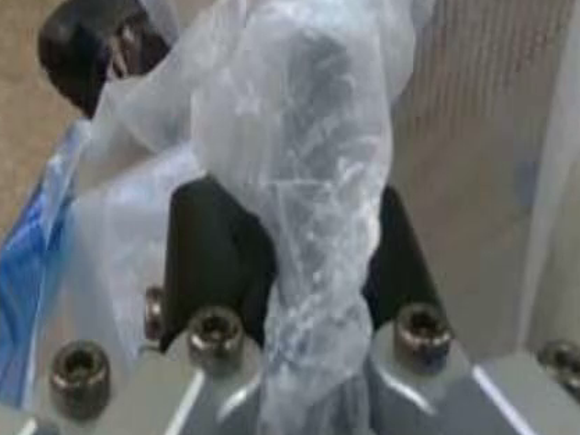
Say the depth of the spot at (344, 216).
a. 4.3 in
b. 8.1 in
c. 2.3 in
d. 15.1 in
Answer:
a.
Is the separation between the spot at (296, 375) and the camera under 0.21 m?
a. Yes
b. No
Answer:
a.
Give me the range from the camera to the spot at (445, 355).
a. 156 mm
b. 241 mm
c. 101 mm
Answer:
c.
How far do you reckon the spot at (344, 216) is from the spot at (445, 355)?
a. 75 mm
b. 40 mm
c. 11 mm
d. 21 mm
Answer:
d.
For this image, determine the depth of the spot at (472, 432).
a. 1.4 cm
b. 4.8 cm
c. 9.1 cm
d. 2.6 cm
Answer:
c.
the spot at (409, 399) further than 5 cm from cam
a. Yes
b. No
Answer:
a.
